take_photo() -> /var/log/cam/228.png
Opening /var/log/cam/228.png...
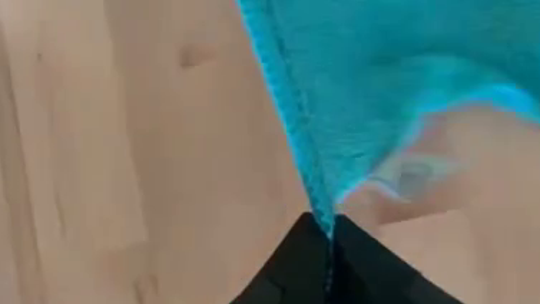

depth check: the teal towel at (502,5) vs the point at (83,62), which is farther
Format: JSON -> {"result": "point at (83,62)"}
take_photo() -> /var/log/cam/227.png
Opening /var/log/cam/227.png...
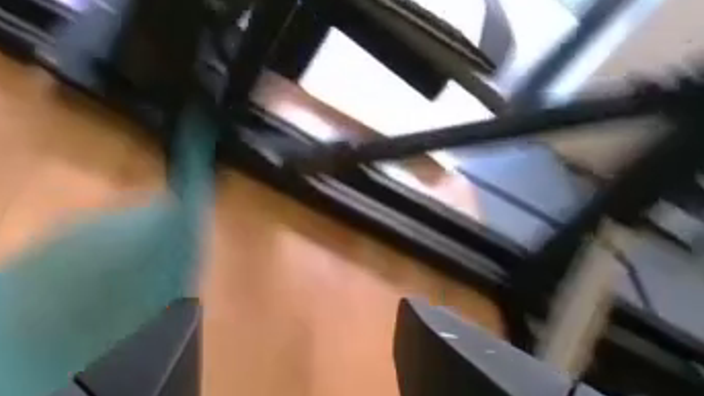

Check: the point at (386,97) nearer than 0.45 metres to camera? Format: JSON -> {"result": false}
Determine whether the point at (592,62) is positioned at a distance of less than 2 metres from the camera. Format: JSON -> {"result": false}
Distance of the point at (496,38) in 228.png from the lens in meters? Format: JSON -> {"result_m": 0.208}
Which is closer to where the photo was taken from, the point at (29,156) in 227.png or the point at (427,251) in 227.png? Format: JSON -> {"result": "point at (29,156) in 227.png"}
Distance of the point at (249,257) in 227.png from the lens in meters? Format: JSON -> {"result_m": 0.446}
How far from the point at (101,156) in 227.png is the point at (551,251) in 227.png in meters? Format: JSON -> {"result_m": 0.354}
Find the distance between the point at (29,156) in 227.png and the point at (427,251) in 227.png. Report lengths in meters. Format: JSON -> {"result_m": 0.317}
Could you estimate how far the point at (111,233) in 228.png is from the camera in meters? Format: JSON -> {"result_m": 0.304}
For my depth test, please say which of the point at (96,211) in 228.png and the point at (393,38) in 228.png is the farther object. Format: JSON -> {"result": "point at (96,211) in 228.png"}
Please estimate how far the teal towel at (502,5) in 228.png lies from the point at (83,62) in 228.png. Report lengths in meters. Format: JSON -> {"result_m": 0.257}
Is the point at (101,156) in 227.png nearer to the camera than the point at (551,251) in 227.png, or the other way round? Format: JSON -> {"result": "point at (101,156) in 227.png"}
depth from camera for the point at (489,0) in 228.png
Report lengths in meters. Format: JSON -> {"result_m": 0.210}
